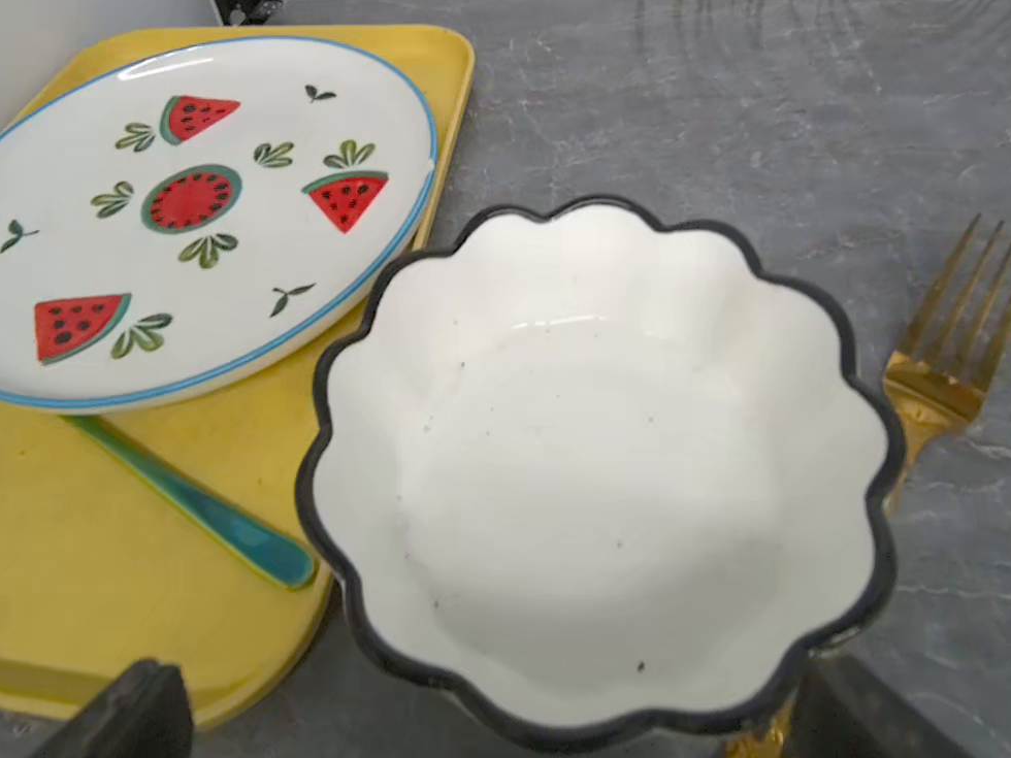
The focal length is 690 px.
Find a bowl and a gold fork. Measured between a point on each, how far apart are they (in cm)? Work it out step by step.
Bowl: at (600, 470), depth ≈ 19.7 cm
Gold fork: at (938, 367), depth ≈ 21.6 cm
Difference in the image plane ≈ 11.1 cm
Depth difference = 21.6 − 19.7 = 1.9 cm
Total distance = √(difference in the image plane² + depth difference²) = √(11.1² + 1.9²) = 11.3 cm
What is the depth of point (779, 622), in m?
0.147
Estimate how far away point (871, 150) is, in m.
0.289
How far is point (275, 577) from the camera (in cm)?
18.9
